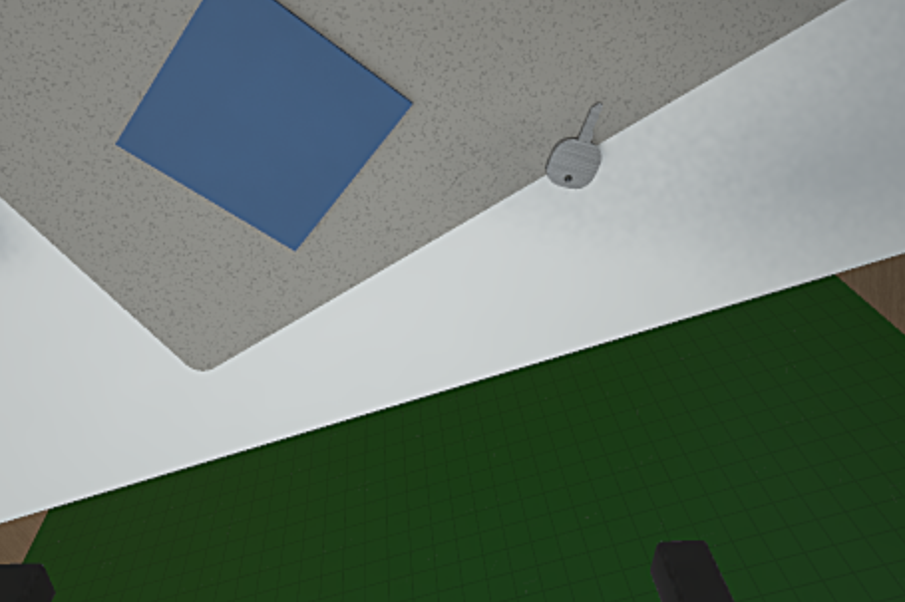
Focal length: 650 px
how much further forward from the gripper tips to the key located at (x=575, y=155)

21.4 centimeters

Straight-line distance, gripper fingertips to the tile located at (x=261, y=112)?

21.5 centimeters

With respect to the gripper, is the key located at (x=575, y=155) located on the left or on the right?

right

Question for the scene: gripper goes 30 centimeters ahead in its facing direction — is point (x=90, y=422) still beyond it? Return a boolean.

false

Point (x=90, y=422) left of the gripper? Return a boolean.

true

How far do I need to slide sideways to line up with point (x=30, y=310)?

left by 18.5 centimeters

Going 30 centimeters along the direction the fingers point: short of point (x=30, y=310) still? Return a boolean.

false

